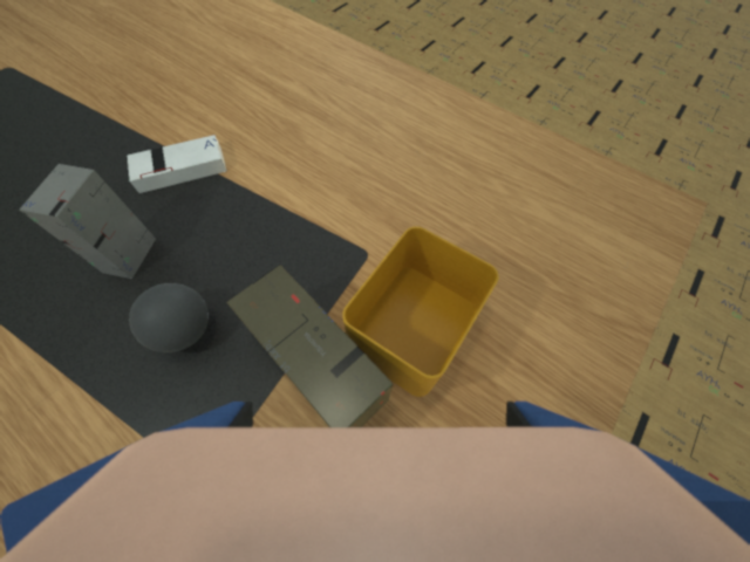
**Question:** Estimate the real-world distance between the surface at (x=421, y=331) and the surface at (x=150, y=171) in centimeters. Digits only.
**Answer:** 33.2

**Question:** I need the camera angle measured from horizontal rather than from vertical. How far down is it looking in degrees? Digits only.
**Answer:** 62

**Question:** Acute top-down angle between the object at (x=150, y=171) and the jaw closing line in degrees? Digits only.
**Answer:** 21

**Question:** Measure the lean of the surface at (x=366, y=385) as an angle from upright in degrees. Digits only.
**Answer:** 90

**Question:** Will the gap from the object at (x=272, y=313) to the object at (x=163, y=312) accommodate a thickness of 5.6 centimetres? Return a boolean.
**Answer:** false

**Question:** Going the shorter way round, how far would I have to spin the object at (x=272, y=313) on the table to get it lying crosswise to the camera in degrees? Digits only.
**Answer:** 47

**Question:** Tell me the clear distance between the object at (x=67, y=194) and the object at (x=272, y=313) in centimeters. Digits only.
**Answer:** 13.4

